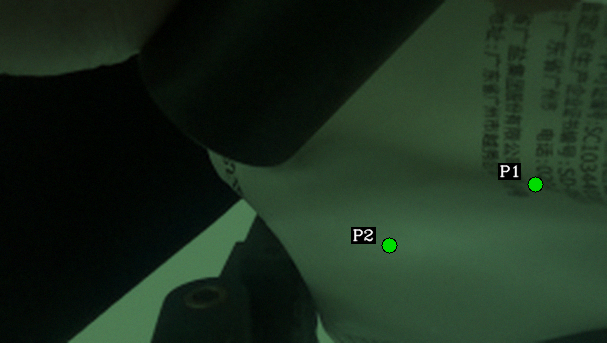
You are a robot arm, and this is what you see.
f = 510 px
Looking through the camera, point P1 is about 6.5 cm away.
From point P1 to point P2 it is 2.3 cm.
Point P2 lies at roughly 7.6 cm from the camera.
